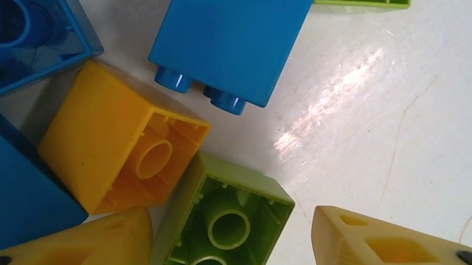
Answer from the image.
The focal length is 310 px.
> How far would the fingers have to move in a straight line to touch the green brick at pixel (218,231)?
About 0.3 in.
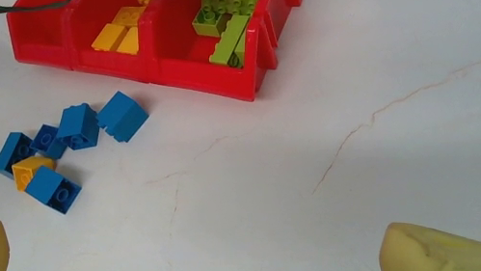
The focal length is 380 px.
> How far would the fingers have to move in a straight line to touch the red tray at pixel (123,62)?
About 13.6 in.
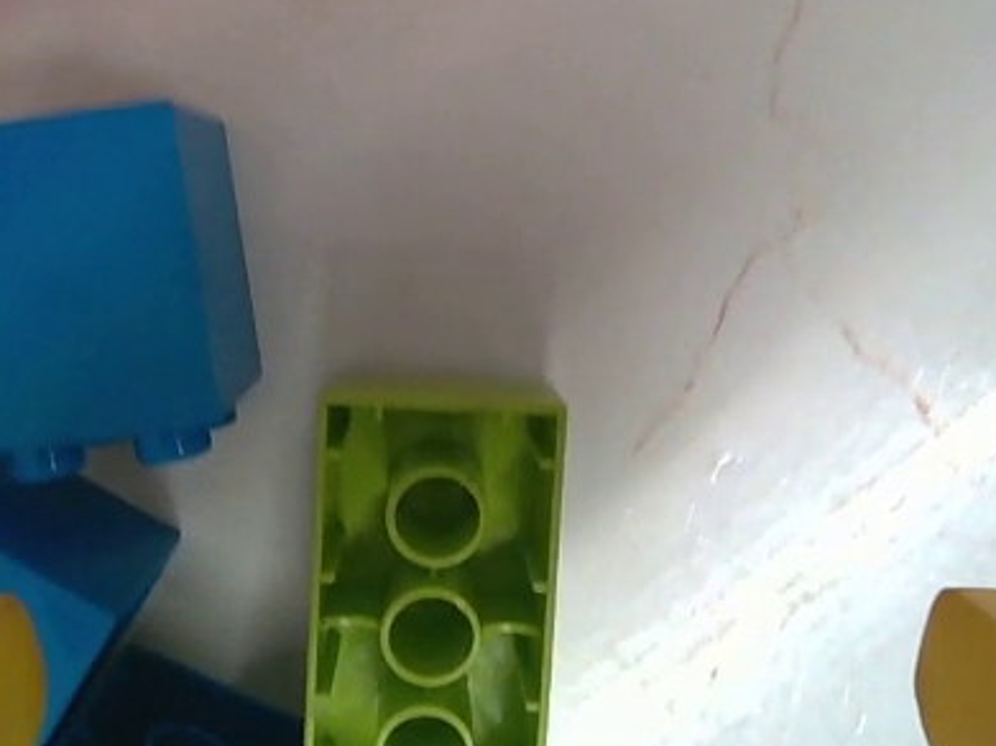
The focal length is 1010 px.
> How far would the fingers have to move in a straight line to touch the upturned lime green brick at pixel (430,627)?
About 1.7 in.
